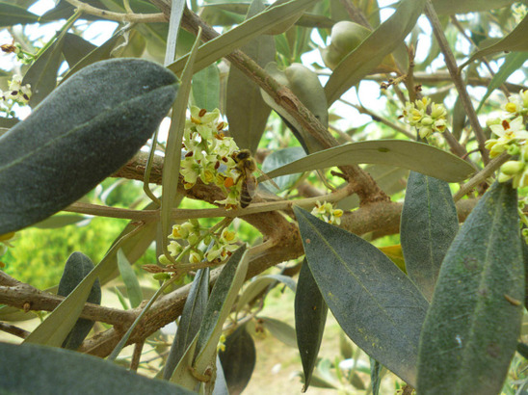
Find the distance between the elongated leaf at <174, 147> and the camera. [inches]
6.0 inches
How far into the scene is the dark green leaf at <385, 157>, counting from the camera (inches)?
6.5 inches
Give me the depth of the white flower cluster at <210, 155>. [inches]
6.7 inches
